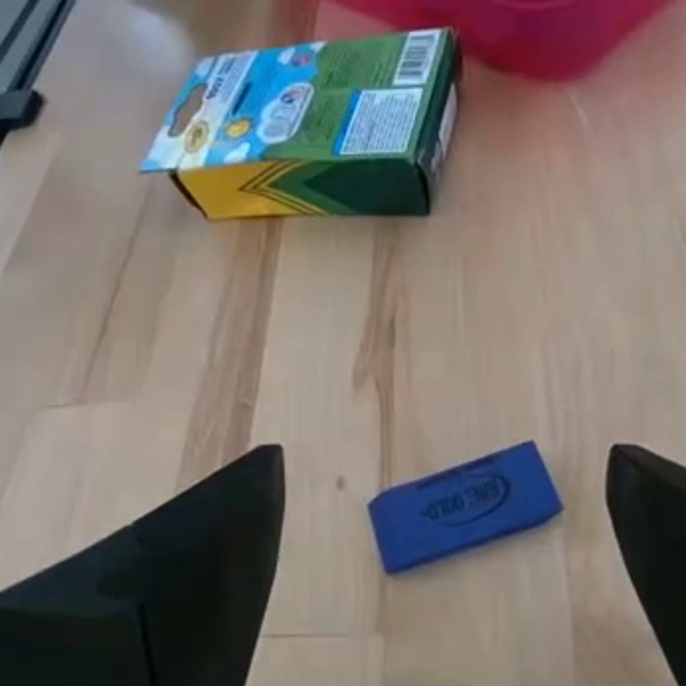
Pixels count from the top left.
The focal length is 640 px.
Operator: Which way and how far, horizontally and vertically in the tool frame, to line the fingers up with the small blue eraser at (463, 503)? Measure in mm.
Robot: The gripper should go 11 millimetres right and 39 millimetres down.
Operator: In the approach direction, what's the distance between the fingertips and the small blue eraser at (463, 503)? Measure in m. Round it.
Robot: Approximately 0.05 metres.
